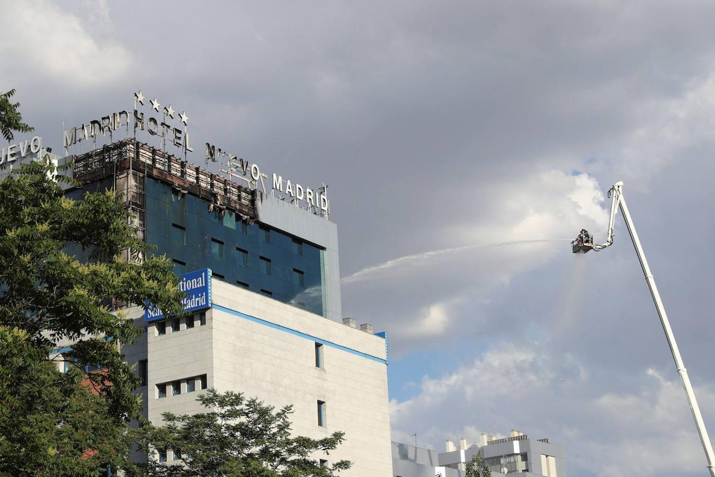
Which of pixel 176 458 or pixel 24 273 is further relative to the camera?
pixel 176 458

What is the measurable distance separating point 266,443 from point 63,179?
34.3 meters

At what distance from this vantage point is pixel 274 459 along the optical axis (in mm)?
70750

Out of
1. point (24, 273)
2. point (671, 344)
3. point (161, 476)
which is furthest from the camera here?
point (161, 476)

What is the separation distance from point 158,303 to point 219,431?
111 ft

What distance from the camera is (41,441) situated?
36750 mm

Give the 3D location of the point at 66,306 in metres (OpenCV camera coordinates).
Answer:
(-10.29, 2.39, 36.53)

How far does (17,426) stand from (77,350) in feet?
11.7

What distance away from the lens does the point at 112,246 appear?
39.6 metres

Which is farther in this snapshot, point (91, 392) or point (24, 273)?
point (91, 392)

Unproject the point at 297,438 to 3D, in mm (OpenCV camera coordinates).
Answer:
(-4132, 13829, 71625)

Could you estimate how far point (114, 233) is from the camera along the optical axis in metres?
39.2

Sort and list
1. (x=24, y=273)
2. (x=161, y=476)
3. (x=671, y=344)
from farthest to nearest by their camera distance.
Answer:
(x=161, y=476) → (x=671, y=344) → (x=24, y=273)

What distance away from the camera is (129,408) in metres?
40.2

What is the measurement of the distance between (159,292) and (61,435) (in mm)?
20557

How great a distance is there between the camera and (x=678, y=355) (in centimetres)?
6134

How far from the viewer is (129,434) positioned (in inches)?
2776

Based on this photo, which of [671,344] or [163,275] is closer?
[163,275]

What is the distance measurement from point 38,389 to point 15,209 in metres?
11.7

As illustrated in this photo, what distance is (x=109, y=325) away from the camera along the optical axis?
37406mm

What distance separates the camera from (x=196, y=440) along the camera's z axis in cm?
7112

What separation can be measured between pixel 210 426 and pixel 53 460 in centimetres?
3088

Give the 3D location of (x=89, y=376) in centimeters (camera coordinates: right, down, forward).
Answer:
(-1067, 547, 4109)
